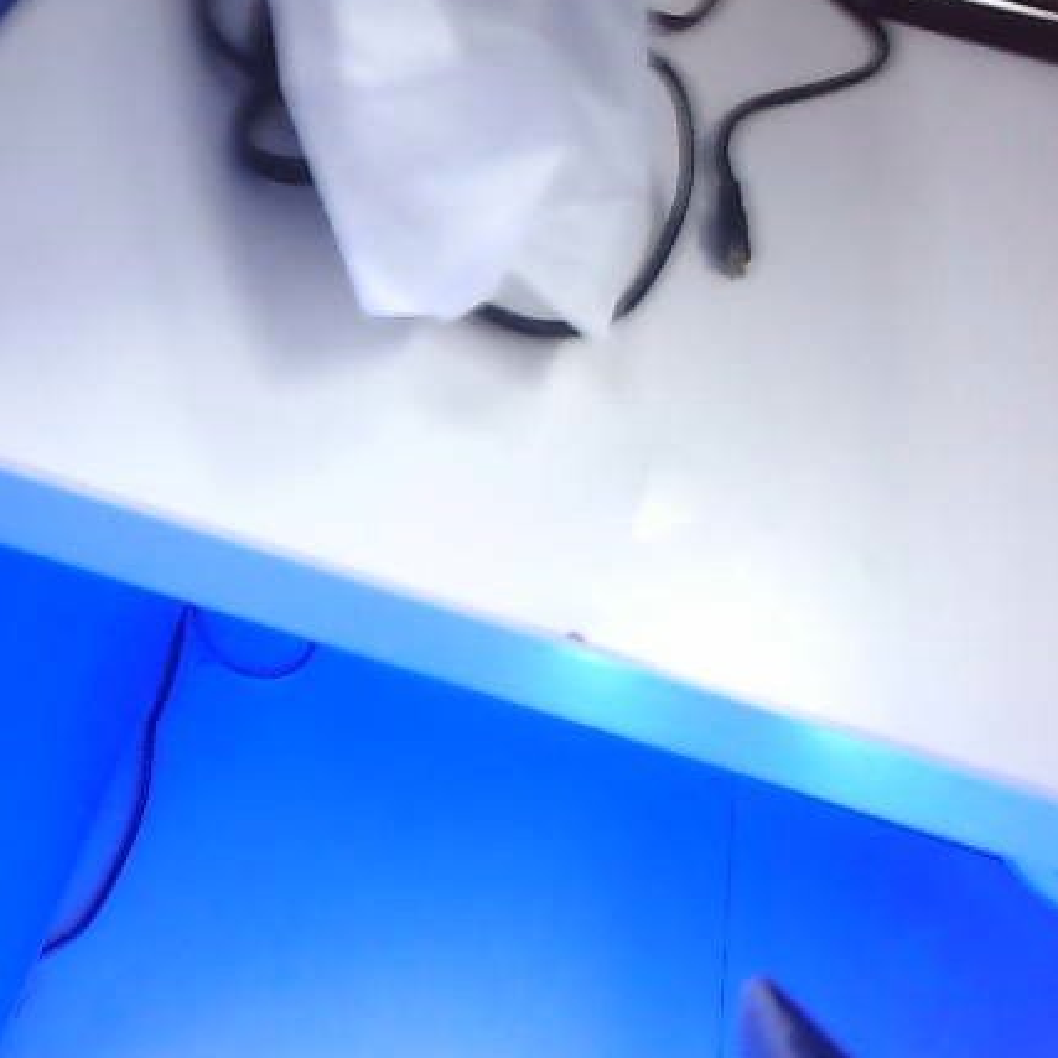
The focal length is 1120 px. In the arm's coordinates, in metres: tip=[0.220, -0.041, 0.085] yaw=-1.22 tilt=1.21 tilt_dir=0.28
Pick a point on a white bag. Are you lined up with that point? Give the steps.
White bag: at (469, 120)
Spot straight below the gripper: below the image
Offset right in the image: about 0.023 m
Offset up in the image: about 0.192 m
Image right, in the arm's axes = (cos(yaw), sin(yaw)) = (cos(-1.22), sin(-1.22)) = (0.344, -0.939)
Image up, in the arm's axes = (-sin(yaw), cos(yaw)) = (0.939, 0.344)
Move = offset right * image right + offset up * image up = 0.023 * (0.344, -0.939) + 0.192 * (0.939, 0.344) = (0.188, 0.044) m
New position = tip + move = (0.220, -0.041) + (0.188, 0.044) = (0.408, 0.003) m
Distance to move = sqrt(0.188^2 + 0.044^2) = 0.193 m
Lined up (within 0.02 m)? 0.193 >= 0.02, so no
